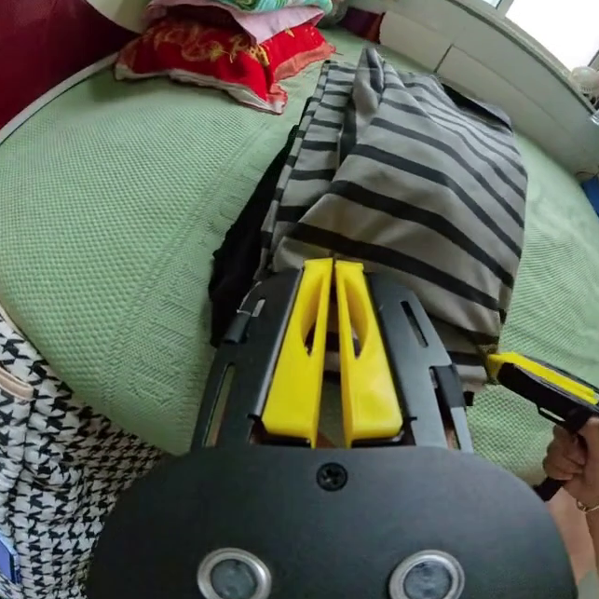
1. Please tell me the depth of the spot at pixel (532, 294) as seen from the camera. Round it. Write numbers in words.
Thirty-nine centimetres
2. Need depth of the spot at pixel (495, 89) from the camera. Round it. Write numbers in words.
Ninety-six centimetres
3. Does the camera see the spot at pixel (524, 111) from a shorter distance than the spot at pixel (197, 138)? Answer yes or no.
No
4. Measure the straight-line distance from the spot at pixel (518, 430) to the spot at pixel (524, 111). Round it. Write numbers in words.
One hundred eighty-six centimetres
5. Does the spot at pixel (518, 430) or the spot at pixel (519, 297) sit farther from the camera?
The spot at pixel (519, 297)
